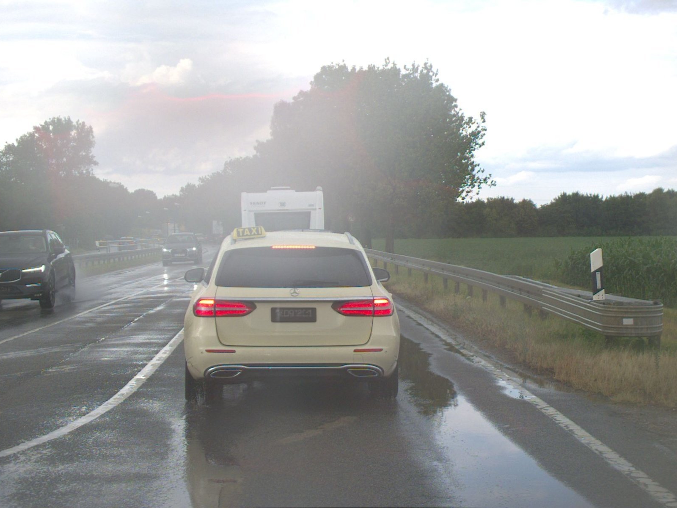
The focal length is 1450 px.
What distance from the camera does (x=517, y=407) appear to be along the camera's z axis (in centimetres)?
1221

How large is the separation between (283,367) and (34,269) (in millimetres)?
19632

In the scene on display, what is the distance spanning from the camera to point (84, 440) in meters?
10.7

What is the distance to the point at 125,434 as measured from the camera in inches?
423

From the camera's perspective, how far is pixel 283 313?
1157 centimetres

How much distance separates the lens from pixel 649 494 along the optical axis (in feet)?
27.0

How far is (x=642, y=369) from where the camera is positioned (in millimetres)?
13411

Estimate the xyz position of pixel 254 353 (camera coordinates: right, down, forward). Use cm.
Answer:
(-67, 78, 1151)

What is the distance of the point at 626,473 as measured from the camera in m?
8.81

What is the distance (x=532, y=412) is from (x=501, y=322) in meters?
8.61

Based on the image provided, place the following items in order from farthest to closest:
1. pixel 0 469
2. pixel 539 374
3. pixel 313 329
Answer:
pixel 539 374
pixel 313 329
pixel 0 469

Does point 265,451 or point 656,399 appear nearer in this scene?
point 265,451

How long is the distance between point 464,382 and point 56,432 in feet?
15.6

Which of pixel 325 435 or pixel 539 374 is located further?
pixel 539 374

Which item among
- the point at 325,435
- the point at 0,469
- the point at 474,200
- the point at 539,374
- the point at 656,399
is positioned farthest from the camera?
the point at 474,200

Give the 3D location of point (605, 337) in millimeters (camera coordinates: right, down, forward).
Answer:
(3170, 983, 17187)

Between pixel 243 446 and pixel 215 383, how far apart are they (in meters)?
0.59

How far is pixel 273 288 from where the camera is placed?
11.5 meters

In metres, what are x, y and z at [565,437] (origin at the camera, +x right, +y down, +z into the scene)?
(1.64, 1.31, 10.45)

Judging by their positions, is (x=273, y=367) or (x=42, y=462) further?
(x=273, y=367)

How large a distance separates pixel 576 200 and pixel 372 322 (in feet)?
16.1

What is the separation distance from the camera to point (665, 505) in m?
7.91

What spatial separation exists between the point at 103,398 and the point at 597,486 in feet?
18.7
